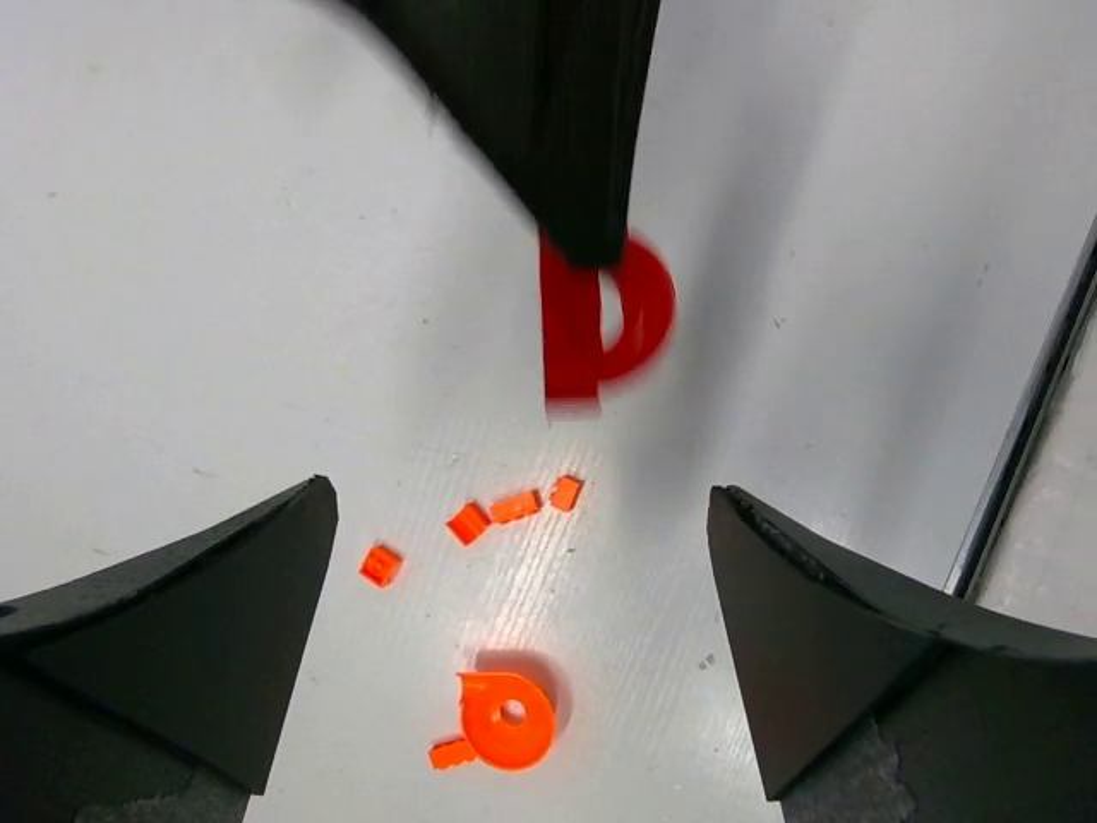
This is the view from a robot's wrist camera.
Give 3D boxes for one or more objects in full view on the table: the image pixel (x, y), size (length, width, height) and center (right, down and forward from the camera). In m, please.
orange plastic ring: [508, 719], [0.046, 0.045, 0.018], [-0.017, 0.152, 0.333] m

